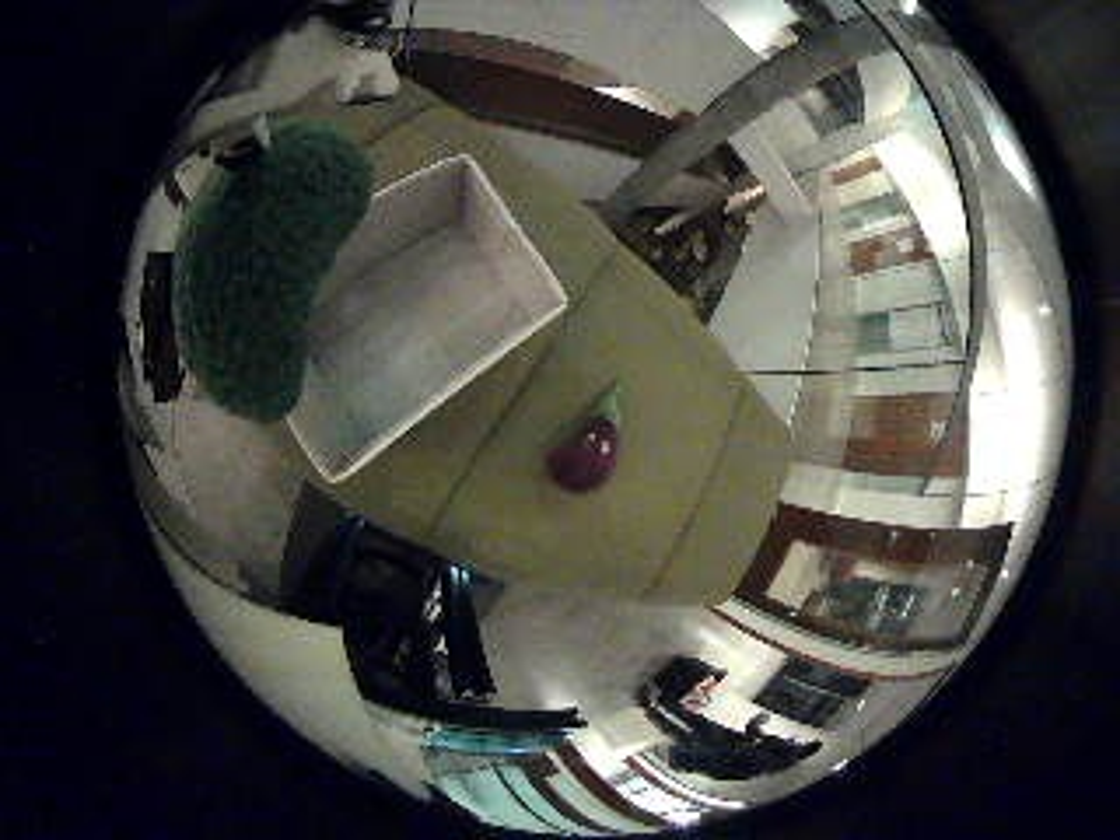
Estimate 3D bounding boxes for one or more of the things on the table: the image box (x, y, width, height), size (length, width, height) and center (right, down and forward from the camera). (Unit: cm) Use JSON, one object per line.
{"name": "purple toy eggplant", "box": [546, 385, 77, 109], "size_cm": [19.7, 7.8, 10.1], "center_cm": [6.0, 3.2, 46.1]}

